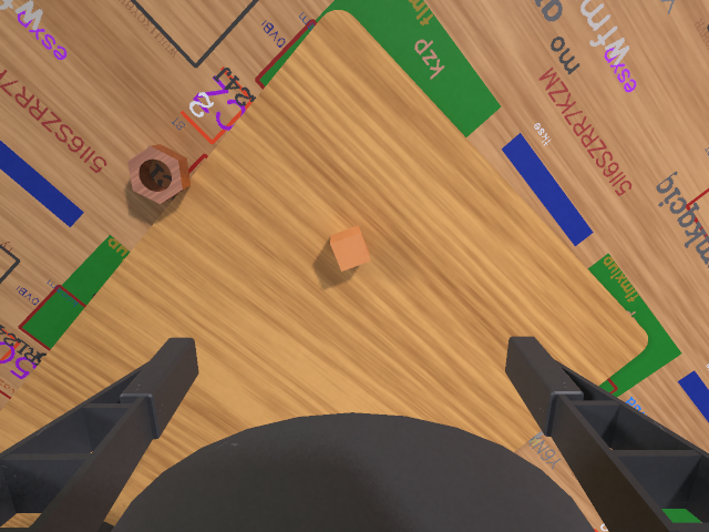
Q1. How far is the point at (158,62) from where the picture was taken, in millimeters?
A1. 221 millimeters

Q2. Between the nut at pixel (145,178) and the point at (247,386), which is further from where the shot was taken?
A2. the point at (247,386)

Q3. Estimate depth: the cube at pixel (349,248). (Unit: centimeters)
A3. 23.7 centimeters

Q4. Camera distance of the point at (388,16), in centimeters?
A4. 21.7 centimeters

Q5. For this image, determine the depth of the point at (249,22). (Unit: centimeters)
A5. 21.6 centimeters

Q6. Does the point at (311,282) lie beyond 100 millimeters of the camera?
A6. yep

